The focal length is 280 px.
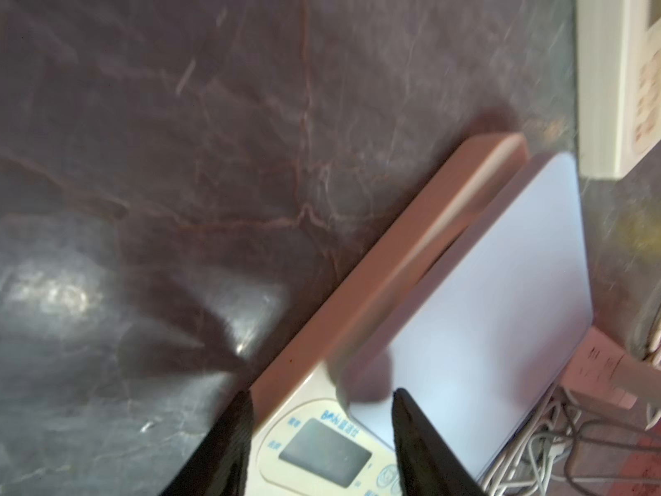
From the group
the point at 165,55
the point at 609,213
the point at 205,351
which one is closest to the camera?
the point at 165,55

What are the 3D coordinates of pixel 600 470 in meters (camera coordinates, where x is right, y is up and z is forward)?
(0.445, -0.343, 0.475)

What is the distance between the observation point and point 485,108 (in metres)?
0.13

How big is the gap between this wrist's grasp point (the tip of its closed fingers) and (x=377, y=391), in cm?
1.9

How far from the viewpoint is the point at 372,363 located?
0.09 m

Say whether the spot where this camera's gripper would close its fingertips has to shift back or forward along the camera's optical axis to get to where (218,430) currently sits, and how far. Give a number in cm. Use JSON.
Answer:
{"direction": "back", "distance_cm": 2.1}

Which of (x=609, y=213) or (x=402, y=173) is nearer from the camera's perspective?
(x=402, y=173)

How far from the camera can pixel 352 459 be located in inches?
4.74

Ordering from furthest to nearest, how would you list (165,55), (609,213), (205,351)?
(609,213) > (205,351) > (165,55)

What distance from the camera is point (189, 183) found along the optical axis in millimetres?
82

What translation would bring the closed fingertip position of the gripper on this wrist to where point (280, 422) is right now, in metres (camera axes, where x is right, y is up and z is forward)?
(-0.015, -0.008, 0.003)

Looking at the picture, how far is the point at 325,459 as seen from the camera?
11.3 cm

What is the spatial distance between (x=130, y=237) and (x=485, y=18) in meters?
0.15

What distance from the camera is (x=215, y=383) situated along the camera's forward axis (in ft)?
0.34

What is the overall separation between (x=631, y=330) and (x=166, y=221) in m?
0.48

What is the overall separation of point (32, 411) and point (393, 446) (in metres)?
0.12

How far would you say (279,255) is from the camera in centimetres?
10.2

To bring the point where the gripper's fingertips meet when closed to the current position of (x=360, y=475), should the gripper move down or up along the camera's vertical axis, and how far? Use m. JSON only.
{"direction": "down", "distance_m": 0.046}

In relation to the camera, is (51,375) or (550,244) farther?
(550,244)

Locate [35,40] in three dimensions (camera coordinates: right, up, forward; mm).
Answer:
(-66, 44, 60)

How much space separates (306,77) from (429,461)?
0.11m

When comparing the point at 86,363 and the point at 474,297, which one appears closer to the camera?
the point at 86,363

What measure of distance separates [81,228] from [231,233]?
0.128ft

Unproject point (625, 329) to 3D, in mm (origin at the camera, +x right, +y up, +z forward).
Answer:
(327, -84, 320)

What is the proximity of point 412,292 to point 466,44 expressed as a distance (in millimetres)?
97

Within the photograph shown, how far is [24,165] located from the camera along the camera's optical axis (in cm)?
6.5

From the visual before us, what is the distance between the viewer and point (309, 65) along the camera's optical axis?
8.9 centimetres
